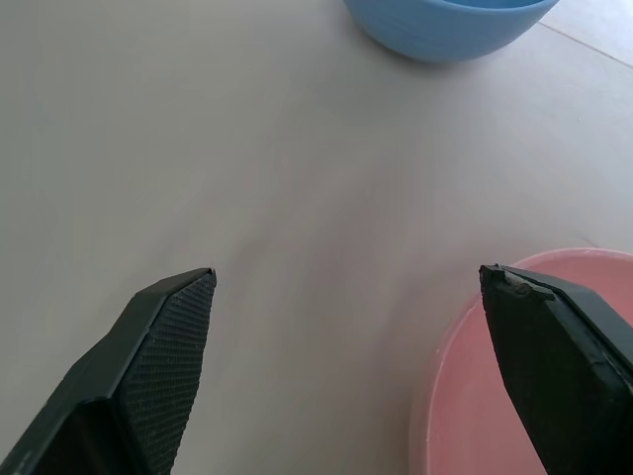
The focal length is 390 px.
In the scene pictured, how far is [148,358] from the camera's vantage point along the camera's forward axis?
6.4 centimetres

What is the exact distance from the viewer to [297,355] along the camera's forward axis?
0.157 meters

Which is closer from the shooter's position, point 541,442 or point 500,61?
point 541,442

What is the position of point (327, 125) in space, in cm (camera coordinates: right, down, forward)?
(0.9, -6.1, 20.9)

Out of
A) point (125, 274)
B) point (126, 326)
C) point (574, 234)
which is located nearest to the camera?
point (126, 326)

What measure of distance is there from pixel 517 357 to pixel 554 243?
14.8cm

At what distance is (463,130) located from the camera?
0.732ft

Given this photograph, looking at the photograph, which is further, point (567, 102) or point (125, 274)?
point (567, 102)

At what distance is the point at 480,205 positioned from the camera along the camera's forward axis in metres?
0.205

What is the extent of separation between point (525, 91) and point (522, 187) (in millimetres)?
74

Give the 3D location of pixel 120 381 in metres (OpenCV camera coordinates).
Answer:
(-0.029, 0.021, 0.058)

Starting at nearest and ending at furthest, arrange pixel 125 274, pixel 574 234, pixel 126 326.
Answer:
pixel 126 326 < pixel 125 274 < pixel 574 234

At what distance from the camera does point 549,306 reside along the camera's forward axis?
7.1 cm

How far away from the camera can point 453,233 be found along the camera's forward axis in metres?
0.195

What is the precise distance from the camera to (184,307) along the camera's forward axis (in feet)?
0.268

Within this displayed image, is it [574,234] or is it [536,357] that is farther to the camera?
[574,234]

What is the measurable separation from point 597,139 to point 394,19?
0.499 feet

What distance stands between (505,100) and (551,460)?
0.735 feet

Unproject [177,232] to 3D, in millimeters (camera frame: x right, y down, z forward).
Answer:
(-60, -3, 173)

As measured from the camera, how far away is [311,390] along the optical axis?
15.0 cm

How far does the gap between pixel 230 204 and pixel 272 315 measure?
0.184 feet

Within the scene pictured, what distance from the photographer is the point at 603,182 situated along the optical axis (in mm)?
225

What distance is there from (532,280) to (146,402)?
0.255 ft
